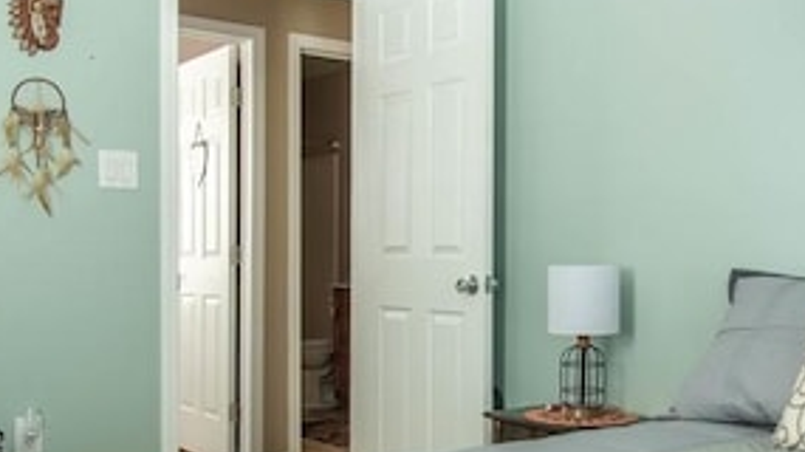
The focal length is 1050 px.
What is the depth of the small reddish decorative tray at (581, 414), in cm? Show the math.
Endpoints: (523, 413), (638, 419)
Real span ≈ 34.2 cm
Span in the image = √((638 - 523)² + (419 - 413)²) = 115 px
Depth = focal length × real span / span in the image = 1050 × 34.2 / 115 = 312.3 cm
